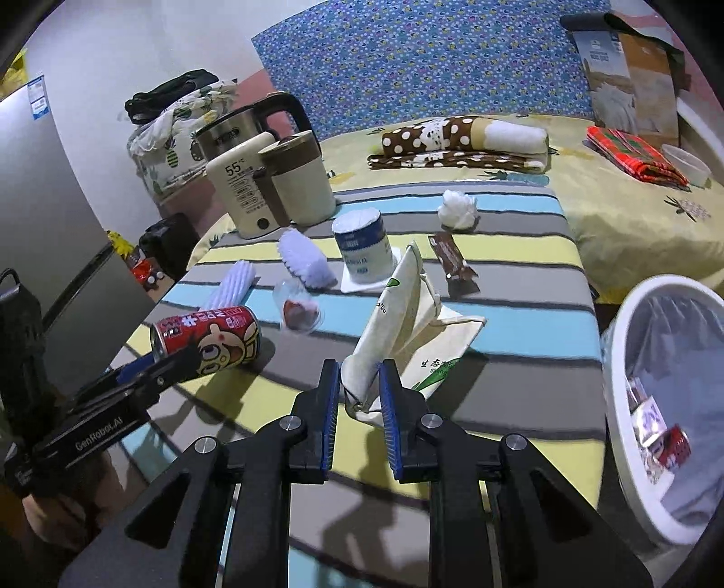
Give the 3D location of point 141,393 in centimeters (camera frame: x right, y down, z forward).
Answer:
(-11.4, 5.0, 11.1)

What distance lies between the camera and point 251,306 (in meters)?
0.300

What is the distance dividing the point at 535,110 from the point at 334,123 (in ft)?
3.421

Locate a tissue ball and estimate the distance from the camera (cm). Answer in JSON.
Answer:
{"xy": [460, 211], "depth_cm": 26.6}

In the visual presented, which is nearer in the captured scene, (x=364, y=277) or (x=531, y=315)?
(x=531, y=315)

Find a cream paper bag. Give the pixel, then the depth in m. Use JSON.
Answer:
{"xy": [388, 313], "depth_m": 0.129}

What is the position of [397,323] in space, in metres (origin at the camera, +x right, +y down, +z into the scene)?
(0.021, 0.011, 0.131)

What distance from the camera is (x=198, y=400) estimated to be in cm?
21.8

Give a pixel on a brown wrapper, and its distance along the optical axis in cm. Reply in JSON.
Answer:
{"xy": [453, 262], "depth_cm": 23.6}

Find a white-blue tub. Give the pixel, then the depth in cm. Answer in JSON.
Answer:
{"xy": [363, 248], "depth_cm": 24.0}

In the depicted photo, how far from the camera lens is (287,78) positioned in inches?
44.85

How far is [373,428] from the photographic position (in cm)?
16.1

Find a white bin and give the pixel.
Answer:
[634, 324]

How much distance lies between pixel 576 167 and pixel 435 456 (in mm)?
769

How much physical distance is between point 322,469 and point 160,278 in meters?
1.309

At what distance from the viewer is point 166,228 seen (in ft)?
3.218

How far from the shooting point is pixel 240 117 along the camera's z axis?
1.113ft

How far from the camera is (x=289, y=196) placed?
368 millimetres

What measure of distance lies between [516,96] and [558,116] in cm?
22.4

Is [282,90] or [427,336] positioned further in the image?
[282,90]

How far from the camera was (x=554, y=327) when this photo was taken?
0.537 ft

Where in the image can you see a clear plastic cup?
(297, 308)
